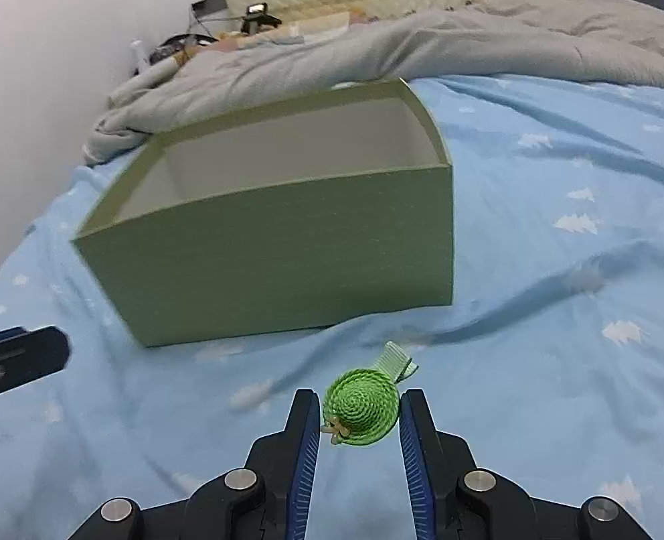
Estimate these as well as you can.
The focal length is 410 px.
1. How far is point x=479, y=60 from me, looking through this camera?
about 622 mm
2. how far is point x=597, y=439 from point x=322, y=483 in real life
about 141 mm
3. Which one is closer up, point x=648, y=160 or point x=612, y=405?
point x=612, y=405
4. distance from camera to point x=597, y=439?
about 161 mm
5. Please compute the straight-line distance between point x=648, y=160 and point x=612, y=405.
about 309 mm
